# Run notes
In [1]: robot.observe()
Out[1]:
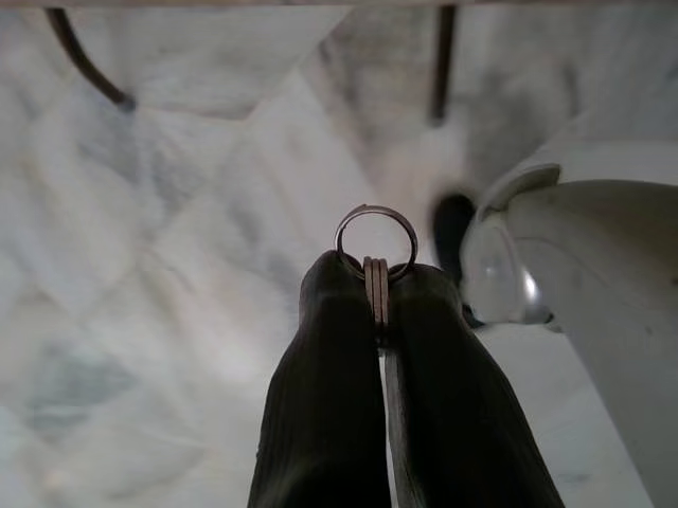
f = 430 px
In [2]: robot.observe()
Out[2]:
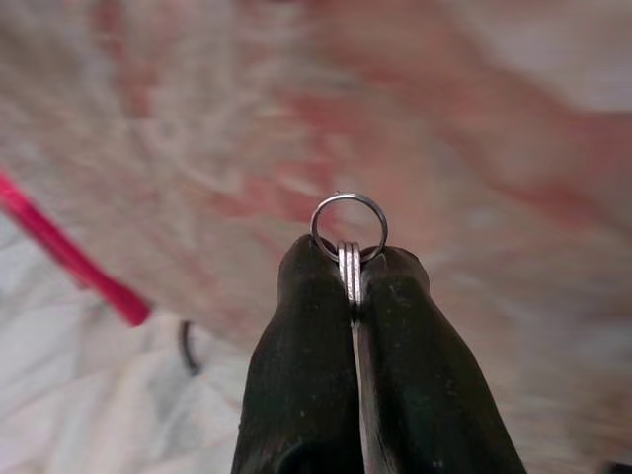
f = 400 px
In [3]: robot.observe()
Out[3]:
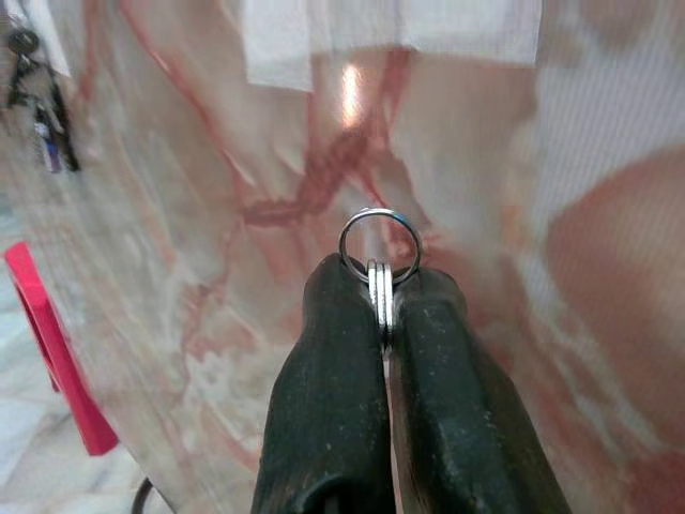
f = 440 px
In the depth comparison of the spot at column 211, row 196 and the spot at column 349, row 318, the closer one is the spot at column 349, row 318.
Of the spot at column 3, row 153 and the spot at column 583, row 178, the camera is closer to the spot at column 583, row 178.
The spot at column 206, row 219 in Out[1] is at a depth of 28 in.
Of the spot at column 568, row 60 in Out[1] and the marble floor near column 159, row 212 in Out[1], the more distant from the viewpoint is the marble floor near column 159, row 212 in Out[1].
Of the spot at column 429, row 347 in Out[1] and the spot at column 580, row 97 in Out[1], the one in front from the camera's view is the spot at column 429, row 347 in Out[1].
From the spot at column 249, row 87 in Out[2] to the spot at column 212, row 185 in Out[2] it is 4 in.
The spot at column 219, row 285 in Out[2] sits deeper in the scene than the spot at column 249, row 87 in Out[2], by 10 in.
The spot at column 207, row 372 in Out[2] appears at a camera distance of 37 in.
